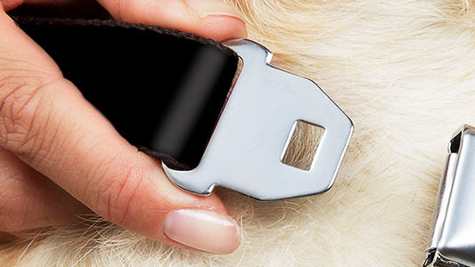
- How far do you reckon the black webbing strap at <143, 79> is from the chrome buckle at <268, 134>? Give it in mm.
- 28 mm
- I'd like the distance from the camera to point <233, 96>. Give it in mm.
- 224 mm
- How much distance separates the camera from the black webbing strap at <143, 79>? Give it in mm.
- 227 mm
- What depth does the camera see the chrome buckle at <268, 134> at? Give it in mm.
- 225 mm
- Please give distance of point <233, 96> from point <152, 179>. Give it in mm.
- 24 mm
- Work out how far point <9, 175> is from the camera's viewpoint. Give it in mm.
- 255 mm
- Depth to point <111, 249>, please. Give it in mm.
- 247 mm
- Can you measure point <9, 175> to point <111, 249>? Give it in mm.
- 31 mm
